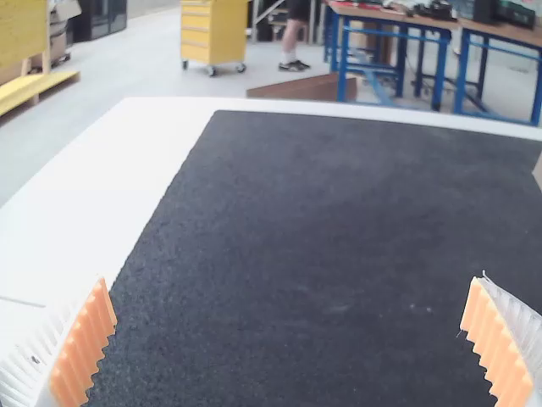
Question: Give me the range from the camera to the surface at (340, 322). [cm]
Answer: 39.9 cm

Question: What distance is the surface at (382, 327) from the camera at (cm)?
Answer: 39.5 cm

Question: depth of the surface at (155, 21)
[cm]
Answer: 911.1 cm

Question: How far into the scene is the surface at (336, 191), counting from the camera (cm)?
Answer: 63.5 cm

